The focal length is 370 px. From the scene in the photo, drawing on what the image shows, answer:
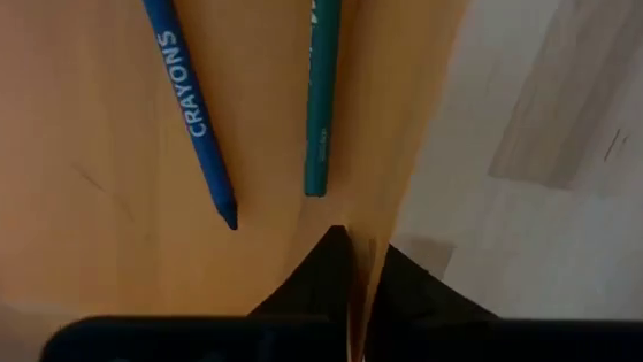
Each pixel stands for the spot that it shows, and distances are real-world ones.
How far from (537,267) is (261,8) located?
13.0 centimetres

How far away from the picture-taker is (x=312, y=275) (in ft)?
0.243

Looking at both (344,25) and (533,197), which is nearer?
(344,25)

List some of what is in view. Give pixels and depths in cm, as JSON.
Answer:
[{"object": "teal crayon", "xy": [321, 82], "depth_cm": 9.7}, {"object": "blue crayon", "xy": [186, 93], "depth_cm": 10.3}]

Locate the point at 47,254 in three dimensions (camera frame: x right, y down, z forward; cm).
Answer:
(-10.0, 2.7, 13.4)

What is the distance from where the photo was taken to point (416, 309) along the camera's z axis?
6.1 centimetres

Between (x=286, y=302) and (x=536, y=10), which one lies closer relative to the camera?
(x=286, y=302)

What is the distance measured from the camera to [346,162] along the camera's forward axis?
4.63 inches

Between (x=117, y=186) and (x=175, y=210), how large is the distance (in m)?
0.020

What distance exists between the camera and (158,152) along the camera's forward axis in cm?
11.6

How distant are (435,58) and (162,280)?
12.1 centimetres

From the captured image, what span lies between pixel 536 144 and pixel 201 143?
0.339 feet

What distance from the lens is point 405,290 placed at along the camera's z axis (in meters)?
0.068

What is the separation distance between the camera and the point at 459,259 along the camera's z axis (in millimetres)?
139

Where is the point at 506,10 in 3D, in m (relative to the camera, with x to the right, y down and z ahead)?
(0.051, -0.047, 0.102)

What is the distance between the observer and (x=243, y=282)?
0.451 feet

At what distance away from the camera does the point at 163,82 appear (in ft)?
0.353
